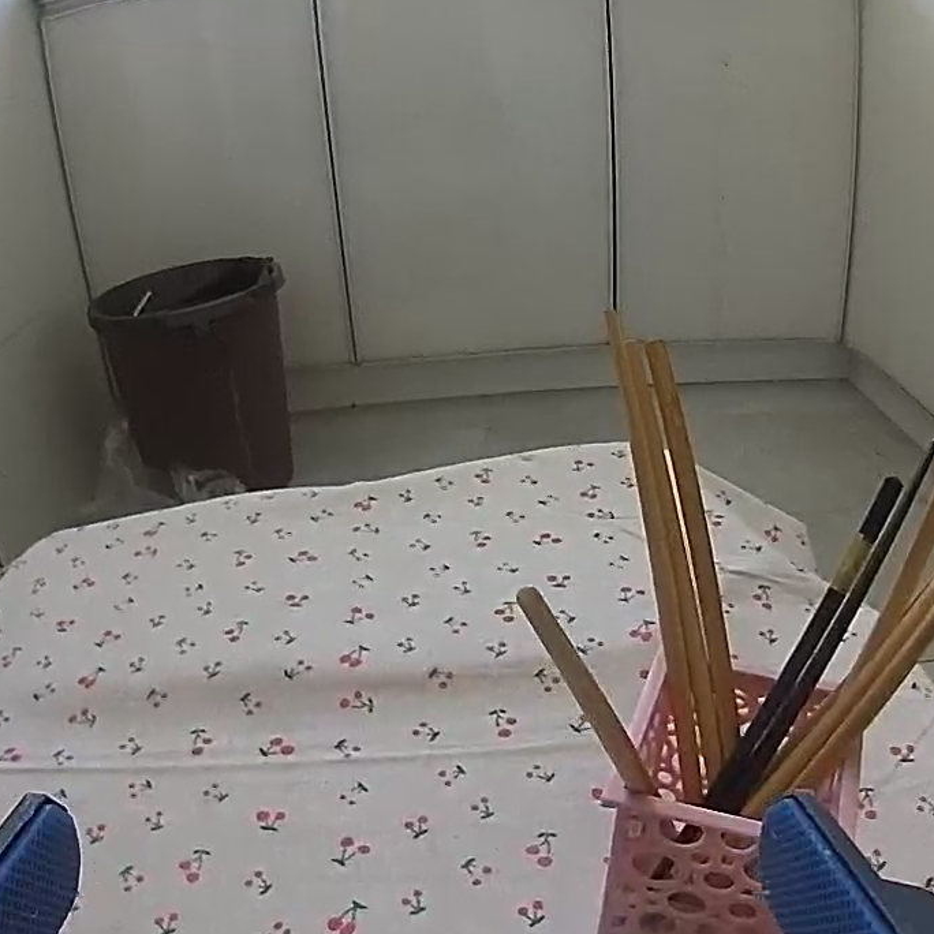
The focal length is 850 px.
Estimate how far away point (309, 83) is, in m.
1.015
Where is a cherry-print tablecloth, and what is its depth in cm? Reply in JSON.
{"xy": [288, 910], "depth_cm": 32.6}
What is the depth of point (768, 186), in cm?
110.9
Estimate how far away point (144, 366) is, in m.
0.970
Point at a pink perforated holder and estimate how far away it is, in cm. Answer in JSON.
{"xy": [677, 896], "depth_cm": 25.5}
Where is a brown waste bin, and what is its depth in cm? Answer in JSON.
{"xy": [200, 369], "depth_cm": 96.9}
